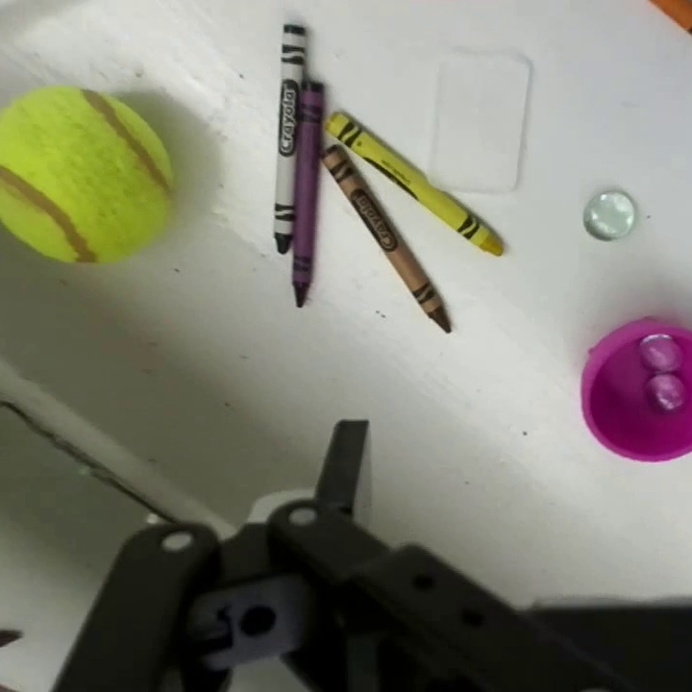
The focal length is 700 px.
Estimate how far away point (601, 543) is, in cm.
35.1
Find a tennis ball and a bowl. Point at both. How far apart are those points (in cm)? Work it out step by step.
Tennis ball: pixel (78, 175), depth ≈ 24.3 cm
Bowl: pixel (622, 399), depth ≈ 31.4 cm
Offset across the image ≈ 22.3 cm
Depth offset = 31.4 − 24.3 = 7.1 cm
Total distance = √(offset across the image² + depth offset²) = √(22.3² + 7.1²) = 23.4 cm
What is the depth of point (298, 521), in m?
0.113
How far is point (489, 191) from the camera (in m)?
0.292
